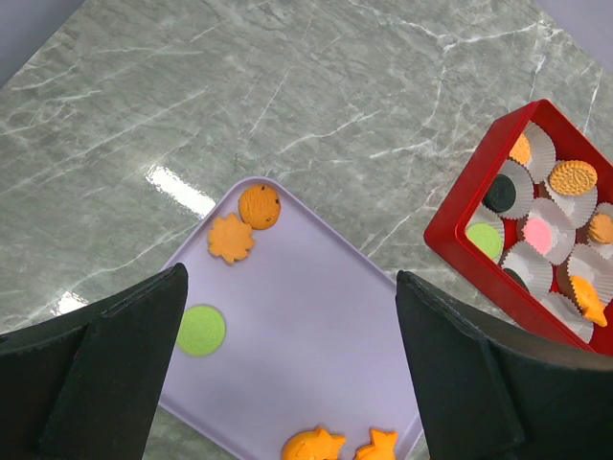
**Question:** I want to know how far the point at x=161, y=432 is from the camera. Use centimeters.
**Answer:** 32.8 cm

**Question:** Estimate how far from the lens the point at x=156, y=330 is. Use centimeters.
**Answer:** 12.0 cm

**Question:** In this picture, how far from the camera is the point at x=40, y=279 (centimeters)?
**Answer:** 31.2 cm

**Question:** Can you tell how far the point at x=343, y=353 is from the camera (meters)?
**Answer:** 0.378 m

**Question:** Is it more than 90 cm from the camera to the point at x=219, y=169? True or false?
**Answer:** false

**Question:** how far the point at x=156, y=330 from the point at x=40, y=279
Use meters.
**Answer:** 0.260 m

